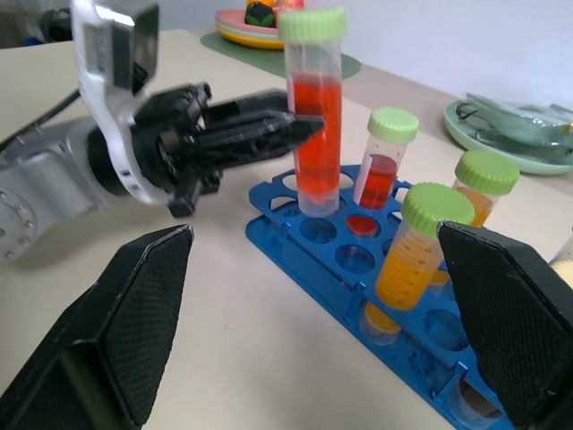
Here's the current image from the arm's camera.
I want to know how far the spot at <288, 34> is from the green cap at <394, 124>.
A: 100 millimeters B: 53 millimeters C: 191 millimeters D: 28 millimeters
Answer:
A
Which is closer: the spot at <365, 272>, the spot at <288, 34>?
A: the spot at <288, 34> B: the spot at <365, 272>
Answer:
A
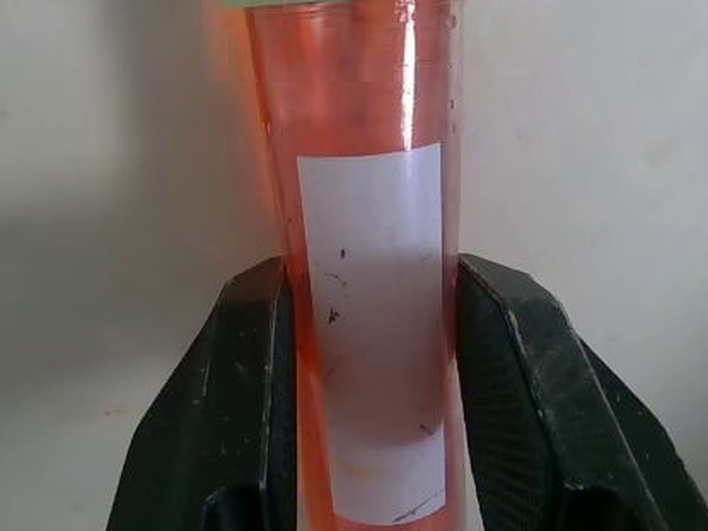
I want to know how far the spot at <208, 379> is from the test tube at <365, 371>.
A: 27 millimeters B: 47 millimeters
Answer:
A
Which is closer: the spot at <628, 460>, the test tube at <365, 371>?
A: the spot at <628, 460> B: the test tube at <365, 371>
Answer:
A
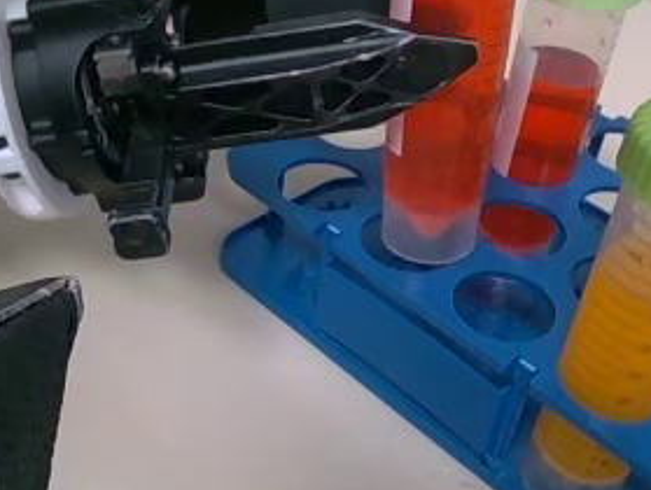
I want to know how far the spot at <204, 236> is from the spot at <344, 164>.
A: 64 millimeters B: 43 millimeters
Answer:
A
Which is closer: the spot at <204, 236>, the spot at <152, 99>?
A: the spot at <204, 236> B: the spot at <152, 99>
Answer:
B
